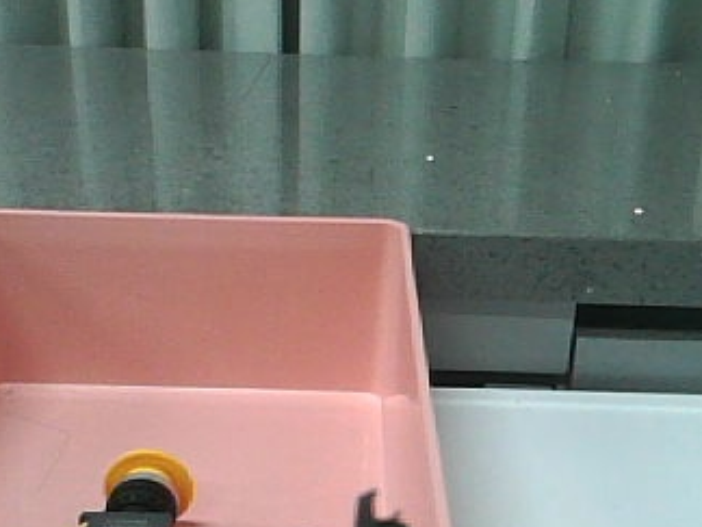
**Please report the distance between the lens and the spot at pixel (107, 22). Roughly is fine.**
47 in

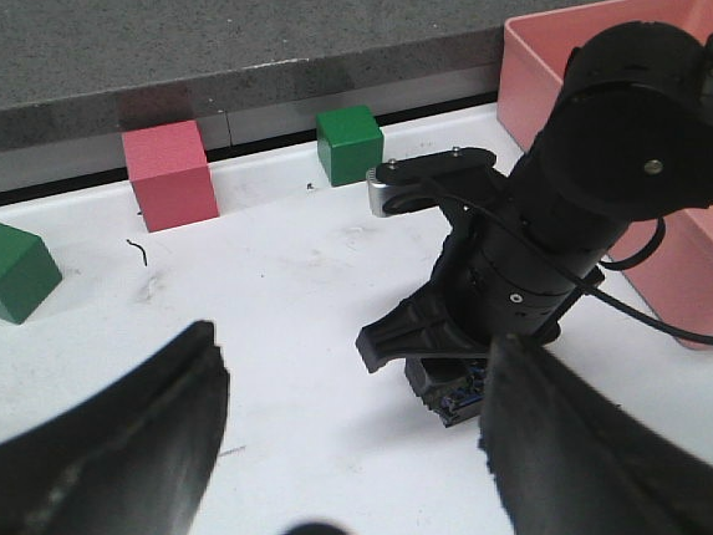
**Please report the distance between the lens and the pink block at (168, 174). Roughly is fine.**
19 in

